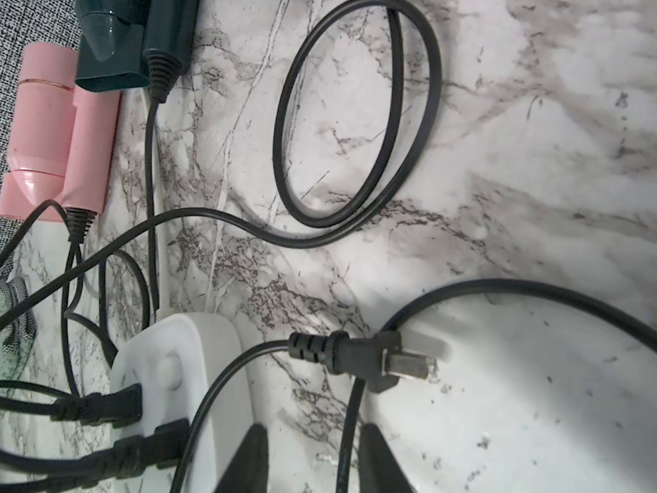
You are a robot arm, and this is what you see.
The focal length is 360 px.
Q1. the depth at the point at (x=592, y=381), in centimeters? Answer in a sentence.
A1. From where the picture was taken, the point at (x=592, y=381) is about 11.5 centimetres away.

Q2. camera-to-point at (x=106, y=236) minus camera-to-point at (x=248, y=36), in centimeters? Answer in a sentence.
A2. Measured from the camera, the point at (x=106, y=236) sits behind the point at (x=248, y=36) by 7.9 centimetres.

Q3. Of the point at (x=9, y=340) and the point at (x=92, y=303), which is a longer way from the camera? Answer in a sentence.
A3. Between the point at (x=9, y=340) and the point at (x=92, y=303), the object deeper in the scene is the point at (x=9, y=340).

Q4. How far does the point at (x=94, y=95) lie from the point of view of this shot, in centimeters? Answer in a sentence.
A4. The distance between the camera and the point at (x=94, y=95) comes out to 32.5 centimetres.

